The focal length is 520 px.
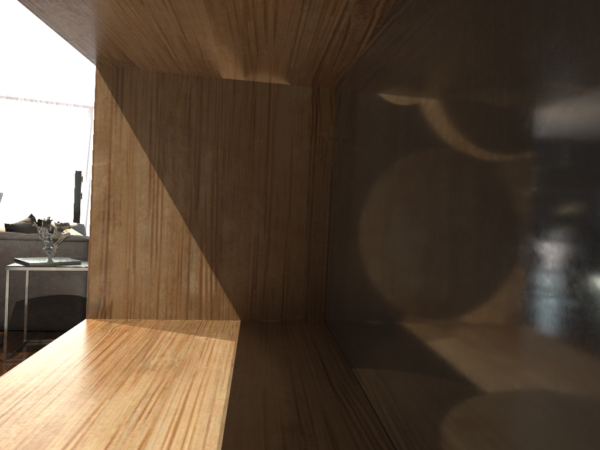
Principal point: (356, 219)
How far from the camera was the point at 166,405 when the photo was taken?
35cm

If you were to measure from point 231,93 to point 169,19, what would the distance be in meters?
0.19

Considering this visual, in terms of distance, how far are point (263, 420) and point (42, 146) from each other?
975 centimetres

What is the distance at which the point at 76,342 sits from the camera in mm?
488

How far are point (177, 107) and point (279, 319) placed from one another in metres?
0.27

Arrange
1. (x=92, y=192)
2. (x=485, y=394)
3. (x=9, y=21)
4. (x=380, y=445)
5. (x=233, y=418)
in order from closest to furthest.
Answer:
(x=485, y=394) < (x=380, y=445) < (x=233, y=418) < (x=92, y=192) < (x=9, y=21)

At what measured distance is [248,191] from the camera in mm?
610

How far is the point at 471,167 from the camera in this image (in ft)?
0.70

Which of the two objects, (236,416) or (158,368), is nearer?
(236,416)

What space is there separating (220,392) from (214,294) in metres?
0.24

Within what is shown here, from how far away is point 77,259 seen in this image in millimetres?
3268

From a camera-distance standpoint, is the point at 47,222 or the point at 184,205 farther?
the point at 47,222

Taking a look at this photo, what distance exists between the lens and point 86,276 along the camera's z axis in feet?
12.1

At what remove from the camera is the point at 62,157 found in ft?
28.4

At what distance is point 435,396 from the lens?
0.80 feet

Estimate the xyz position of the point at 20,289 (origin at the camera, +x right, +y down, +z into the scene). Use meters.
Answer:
(-2.32, 0.48, 3.56)

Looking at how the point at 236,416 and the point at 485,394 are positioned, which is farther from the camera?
the point at 236,416

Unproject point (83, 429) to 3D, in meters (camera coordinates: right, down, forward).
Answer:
(-0.16, 0.13, 0.31)

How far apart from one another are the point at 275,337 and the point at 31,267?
307 centimetres

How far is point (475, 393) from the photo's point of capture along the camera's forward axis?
7.9 inches

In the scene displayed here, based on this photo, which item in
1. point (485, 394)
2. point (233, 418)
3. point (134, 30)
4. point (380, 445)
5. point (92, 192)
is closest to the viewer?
point (485, 394)

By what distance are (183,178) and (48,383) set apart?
0.28m

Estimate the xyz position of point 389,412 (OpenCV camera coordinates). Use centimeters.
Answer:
(2, 12, 32)
